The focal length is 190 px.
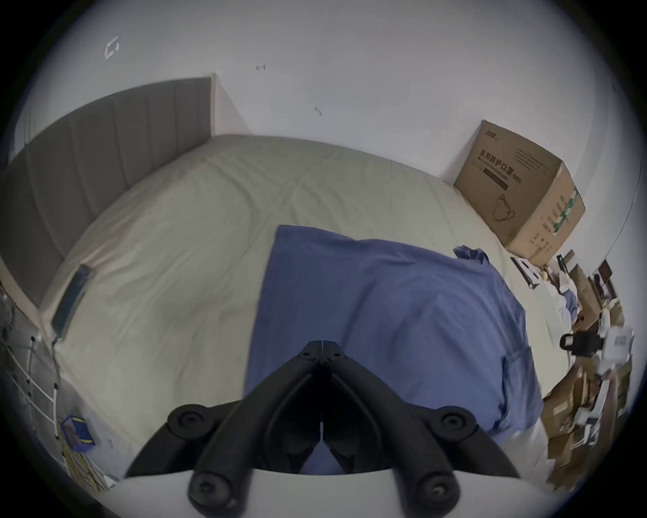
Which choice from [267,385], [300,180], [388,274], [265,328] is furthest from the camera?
[300,180]

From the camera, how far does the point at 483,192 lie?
0.740 meters

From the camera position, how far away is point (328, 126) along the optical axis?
0.845 meters

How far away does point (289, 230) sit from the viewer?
36.2 centimetres

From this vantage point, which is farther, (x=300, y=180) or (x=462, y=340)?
(x=300, y=180)

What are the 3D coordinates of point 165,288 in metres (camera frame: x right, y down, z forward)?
(-0.245, 0.044, 0.229)

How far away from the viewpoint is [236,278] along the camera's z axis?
10.76 inches

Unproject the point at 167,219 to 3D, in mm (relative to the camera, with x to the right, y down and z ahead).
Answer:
(-345, -89, 325)

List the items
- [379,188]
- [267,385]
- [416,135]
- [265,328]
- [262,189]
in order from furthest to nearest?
[416,135], [379,188], [262,189], [265,328], [267,385]

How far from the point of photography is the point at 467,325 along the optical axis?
0.284 m

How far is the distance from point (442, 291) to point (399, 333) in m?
0.144

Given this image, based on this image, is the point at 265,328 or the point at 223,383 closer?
the point at 223,383

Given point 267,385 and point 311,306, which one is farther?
point 311,306

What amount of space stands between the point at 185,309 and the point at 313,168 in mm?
561

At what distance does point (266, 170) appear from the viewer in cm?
54.0

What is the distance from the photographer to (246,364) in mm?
195

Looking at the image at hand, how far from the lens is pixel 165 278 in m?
0.240

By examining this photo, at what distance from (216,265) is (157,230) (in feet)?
0.619

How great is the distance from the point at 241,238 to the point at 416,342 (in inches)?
13.49

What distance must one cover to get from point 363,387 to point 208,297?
0.831 ft

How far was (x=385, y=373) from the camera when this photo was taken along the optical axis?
0.212 metres

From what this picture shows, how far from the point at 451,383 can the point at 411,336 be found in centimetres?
10.6

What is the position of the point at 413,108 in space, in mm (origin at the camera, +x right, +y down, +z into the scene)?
(466, -791, 722)
